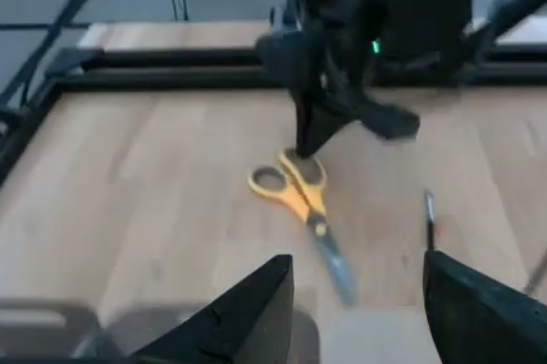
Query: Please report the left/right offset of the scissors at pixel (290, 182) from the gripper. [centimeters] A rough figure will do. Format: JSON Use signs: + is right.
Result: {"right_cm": -4}
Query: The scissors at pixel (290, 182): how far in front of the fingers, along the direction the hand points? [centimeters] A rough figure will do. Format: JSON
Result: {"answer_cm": 32}
